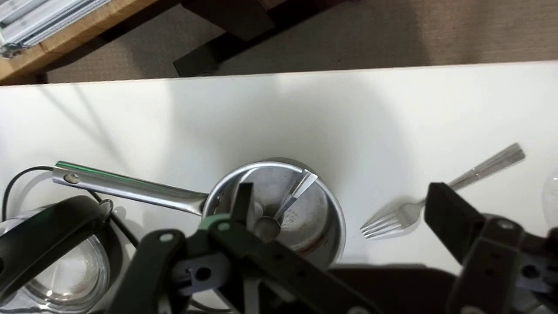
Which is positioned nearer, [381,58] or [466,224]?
[466,224]

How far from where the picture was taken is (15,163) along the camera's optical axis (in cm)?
45.4

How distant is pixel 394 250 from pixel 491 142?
175 mm

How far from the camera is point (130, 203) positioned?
0.450 m

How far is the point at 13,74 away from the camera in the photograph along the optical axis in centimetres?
43.2

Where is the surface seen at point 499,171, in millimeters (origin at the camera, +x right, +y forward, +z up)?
(259, 381, -15)

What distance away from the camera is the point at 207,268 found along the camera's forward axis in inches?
4.49

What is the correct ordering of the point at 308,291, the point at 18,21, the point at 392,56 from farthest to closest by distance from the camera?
the point at 392,56, the point at 18,21, the point at 308,291

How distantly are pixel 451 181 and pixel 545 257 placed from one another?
0.993 feet

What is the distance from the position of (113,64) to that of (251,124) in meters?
1.010

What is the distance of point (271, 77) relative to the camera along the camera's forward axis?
384 mm

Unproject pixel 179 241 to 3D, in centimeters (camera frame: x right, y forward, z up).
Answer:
(-3.4, 10.6, -2.7)

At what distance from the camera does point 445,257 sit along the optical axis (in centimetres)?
41.5

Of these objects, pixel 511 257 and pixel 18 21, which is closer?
pixel 511 257

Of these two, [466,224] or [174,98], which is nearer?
[466,224]

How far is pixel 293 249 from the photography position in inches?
16.71

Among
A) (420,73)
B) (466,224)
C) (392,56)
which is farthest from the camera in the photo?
(392,56)

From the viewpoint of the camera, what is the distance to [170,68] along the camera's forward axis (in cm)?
115.0

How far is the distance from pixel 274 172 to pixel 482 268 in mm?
327

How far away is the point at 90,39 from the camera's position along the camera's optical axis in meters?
0.448

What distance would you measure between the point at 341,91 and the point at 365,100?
3.1 centimetres

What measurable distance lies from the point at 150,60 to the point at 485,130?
3.623ft

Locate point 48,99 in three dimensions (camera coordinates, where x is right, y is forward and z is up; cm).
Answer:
(-30.9, 42.2, 7.8)
